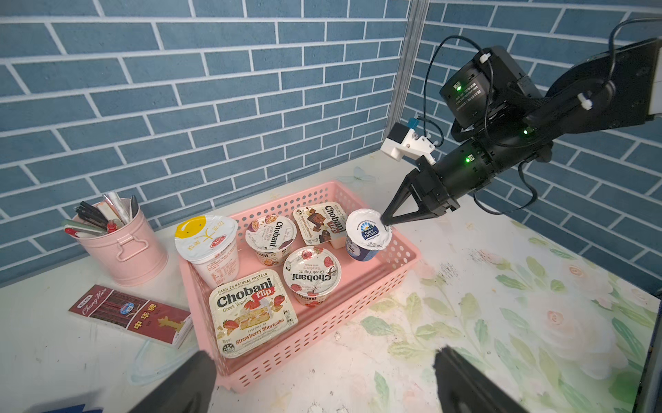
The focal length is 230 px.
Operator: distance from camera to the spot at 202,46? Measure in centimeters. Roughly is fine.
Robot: 41 centimetres
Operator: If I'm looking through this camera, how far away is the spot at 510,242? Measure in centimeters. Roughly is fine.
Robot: 53 centimetres
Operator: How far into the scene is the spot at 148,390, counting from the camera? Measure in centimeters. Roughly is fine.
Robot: 31 centimetres
